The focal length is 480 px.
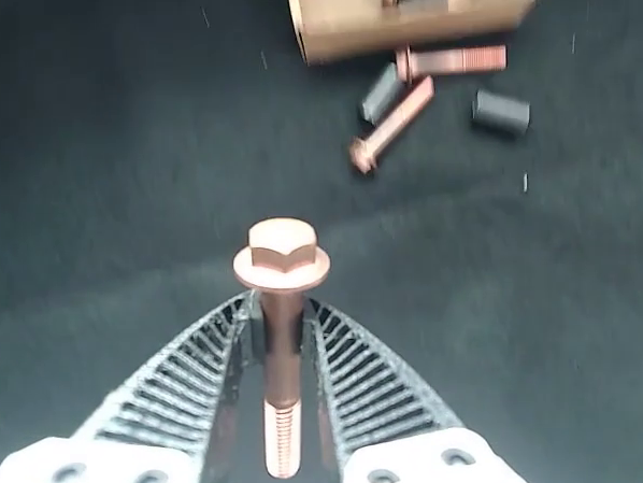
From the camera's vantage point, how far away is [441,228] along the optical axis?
12.70 inches

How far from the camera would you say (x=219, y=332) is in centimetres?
11.4

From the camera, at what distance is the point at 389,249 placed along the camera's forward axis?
1.060 ft

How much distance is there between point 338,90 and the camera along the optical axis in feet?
1.124

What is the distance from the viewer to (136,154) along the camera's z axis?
0.347 metres

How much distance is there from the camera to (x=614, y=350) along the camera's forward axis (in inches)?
11.94

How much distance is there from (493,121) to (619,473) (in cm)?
23.5

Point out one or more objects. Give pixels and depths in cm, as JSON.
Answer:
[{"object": "copper bolt", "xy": [281, 259], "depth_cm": 11.2}]

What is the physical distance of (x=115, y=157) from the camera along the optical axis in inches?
13.69

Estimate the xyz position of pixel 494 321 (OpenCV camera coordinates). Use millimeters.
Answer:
(111, 51, 311)

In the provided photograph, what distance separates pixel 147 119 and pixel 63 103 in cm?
6.5

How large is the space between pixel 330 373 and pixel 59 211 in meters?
0.310

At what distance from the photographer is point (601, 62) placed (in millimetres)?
332

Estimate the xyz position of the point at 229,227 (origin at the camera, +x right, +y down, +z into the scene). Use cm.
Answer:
(-6.3, -1.0, 33.4)

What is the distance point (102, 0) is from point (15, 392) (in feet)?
0.944
